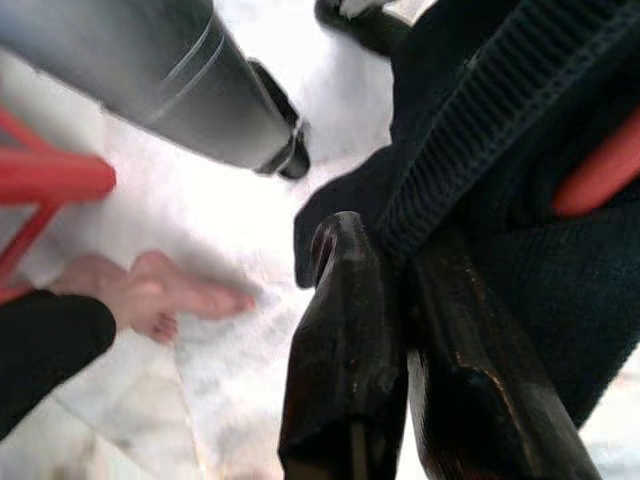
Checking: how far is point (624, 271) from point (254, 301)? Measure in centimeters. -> 70.4 cm
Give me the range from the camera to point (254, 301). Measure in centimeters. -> 74.6 cm
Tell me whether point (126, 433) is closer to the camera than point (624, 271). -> no
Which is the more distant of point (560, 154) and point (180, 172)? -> point (180, 172)
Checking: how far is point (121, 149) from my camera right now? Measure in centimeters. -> 74.3 cm
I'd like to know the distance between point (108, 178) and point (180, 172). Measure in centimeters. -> 14.3 cm
